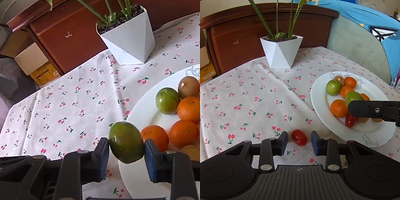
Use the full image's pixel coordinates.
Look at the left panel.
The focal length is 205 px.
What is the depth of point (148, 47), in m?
0.349
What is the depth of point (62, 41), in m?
0.401
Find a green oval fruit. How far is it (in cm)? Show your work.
Position in the image: (127, 142)
Opposite edges: (118, 122), (134, 162)
Apparent size = √((134 - 118)² + (162 - 122)²) = 43 px
Real size ≈ 3.0 cm
Depth = focal length × real size / apparent size = 205 × 3.0 / 43 = 14.3 cm
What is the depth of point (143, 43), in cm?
33.2
